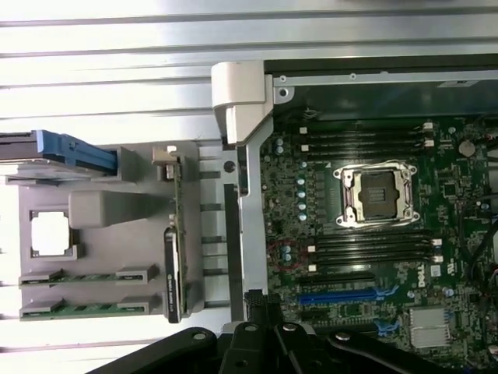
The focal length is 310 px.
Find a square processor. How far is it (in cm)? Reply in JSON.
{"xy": [377, 198], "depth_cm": 36.3}
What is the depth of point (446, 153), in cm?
37.0
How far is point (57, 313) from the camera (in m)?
0.346
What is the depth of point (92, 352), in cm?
37.0
